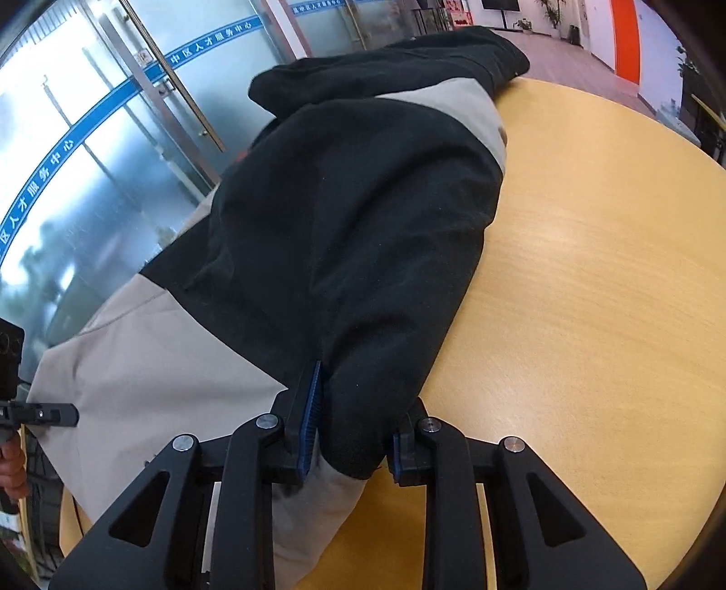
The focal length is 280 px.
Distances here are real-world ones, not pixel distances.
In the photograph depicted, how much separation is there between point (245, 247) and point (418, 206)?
0.302ft

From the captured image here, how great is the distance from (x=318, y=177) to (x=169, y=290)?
154mm

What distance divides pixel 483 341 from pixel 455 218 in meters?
0.061

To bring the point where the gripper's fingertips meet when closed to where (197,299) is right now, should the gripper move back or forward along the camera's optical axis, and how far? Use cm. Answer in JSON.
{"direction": "forward", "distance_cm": 4.9}

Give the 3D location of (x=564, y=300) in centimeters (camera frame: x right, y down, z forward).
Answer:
(11.8, -0.2, 11.8)

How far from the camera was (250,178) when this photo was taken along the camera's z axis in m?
0.134

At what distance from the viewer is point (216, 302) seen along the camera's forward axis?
0.170 m

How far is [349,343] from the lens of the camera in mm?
104

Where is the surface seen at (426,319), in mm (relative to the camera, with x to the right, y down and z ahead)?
(29, 6, 101)

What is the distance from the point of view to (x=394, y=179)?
119 millimetres

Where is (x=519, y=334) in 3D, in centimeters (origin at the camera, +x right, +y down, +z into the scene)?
(8.6, 1.5, 12.0)

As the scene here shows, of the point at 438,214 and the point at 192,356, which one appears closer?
the point at 438,214

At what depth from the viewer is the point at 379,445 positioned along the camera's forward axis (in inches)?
3.32

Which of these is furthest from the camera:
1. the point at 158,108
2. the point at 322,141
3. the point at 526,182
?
the point at 158,108

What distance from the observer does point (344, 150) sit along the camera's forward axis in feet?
0.412

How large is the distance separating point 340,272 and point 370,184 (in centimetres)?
4.3

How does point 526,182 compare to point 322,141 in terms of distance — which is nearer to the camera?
point 322,141

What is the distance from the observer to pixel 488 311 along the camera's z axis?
13.3cm

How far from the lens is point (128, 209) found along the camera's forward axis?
1.142m

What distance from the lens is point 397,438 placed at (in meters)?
0.077

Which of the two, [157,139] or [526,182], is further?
[157,139]

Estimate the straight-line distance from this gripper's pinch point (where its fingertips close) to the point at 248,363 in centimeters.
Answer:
6.0

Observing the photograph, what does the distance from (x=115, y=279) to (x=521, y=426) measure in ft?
6.004

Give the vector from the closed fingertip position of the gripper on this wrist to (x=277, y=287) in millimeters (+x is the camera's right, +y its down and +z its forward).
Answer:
(-37, -45, 9)

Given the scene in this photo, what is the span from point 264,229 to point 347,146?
6.1 cm

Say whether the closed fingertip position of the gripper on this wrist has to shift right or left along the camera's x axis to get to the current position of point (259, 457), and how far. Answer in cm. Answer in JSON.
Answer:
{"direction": "left", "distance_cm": 2.4}

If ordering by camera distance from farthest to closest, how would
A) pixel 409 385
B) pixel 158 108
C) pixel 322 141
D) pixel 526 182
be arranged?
pixel 158 108 > pixel 526 182 > pixel 322 141 > pixel 409 385
